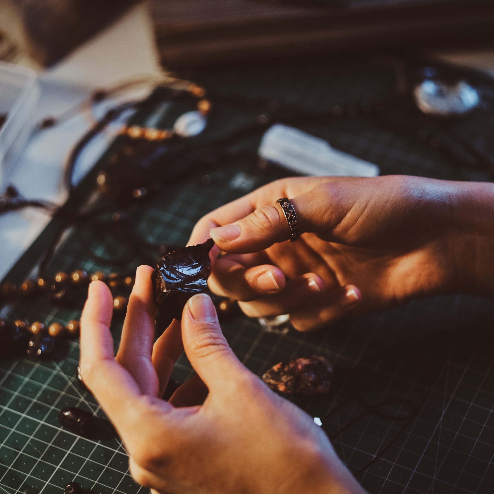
dist the patterned silver ring at pixel column 290, row 218 to the black bead at pixel column 77, row 420?
A. 3.7 cm B. 14.2 cm C. 7.2 cm D. 27.9 cm
-> B
Estimate the camera's range to the black bead at pixel column 77, row 420.
A. 74.8 cm B. 33.1 cm C. 22.1 cm D. 49.8 cm
-> B
Work out how far the glossy black stone fragment at pixel column 182, row 277 is from the spot at column 231, row 149.
A. 7.8 cm B. 15.1 cm
-> B
In terms of depth, which comes first from the camera: the spot at column 360, row 392 or the spot at column 231, row 149?
A. the spot at column 360, row 392 B. the spot at column 231, row 149
-> A
The spot at column 465, row 164 or the glossy black stone fragment at pixel column 182, row 277, which one's closer?
A. the glossy black stone fragment at pixel column 182, row 277 B. the spot at column 465, row 164
-> A
